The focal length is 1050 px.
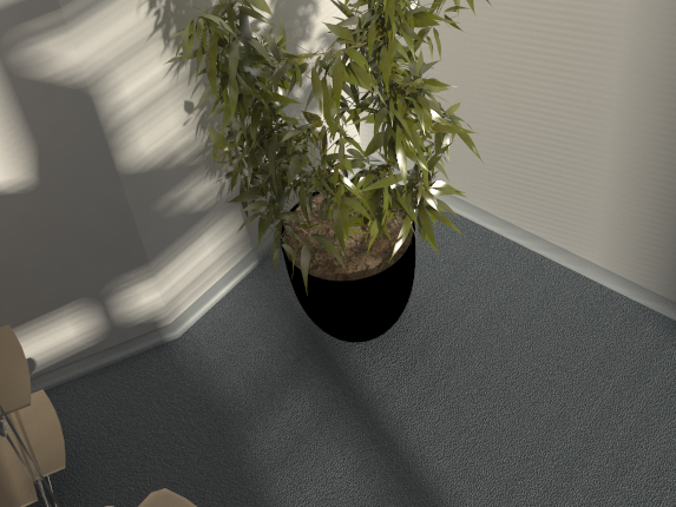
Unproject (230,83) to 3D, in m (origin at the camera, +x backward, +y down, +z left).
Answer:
(-2.08, -0.34, 0.21)

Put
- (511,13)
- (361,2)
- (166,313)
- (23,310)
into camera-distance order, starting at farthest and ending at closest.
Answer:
1. (166,313)
2. (23,310)
3. (511,13)
4. (361,2)

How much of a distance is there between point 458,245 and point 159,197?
851 millimetres

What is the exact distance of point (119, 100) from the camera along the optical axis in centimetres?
228

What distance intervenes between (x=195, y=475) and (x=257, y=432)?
0.58 ft

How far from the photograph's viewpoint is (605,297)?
272cm

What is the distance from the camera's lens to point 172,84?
239cm

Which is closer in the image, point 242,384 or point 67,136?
point 67,136

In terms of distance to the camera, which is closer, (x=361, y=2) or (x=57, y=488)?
(x=361, y=2)

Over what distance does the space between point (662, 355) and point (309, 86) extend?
1.15 meters

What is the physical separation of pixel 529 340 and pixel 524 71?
2.24 ft

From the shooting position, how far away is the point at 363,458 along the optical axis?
8.12ft

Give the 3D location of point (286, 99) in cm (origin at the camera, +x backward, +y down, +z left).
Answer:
(-222, -33, 11)

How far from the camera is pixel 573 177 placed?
102 inches

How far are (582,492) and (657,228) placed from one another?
664 mm

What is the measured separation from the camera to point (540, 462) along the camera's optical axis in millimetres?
2417

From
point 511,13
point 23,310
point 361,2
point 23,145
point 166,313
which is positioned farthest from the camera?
point 166,313

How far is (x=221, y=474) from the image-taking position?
2.49 m

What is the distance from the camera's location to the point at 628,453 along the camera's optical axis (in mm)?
2408

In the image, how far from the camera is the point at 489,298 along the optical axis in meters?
2.76

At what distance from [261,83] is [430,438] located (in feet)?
3.04

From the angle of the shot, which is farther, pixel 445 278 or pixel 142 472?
pixel 445 278

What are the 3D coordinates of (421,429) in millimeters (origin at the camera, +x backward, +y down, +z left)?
(-2512, 422, -201)
